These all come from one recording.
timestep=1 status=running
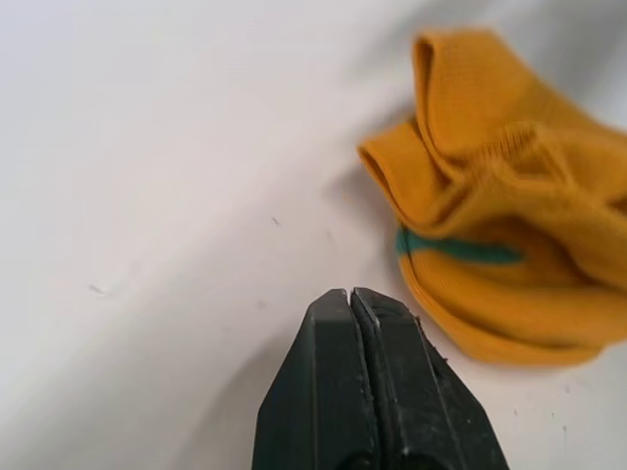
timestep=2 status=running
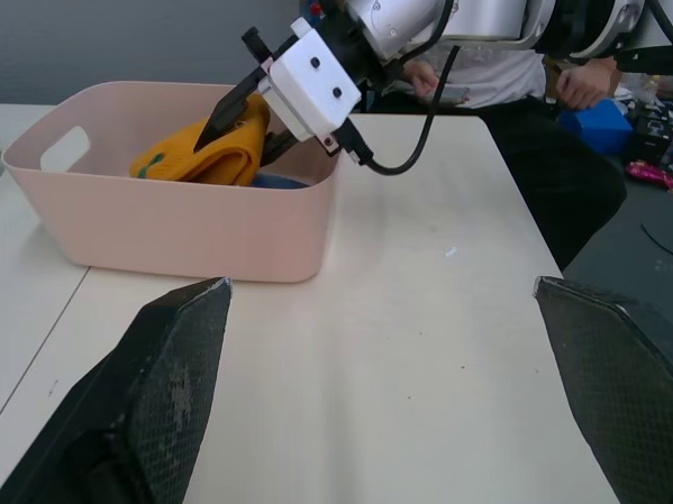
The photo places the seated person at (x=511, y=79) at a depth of 40 inches.
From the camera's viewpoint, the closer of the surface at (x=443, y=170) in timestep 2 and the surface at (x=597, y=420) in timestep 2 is the surface at (x=597, y=420) in timestep 2.
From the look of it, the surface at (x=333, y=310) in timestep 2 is 13 inches from the camera.
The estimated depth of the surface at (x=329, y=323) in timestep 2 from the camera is 13 inches.
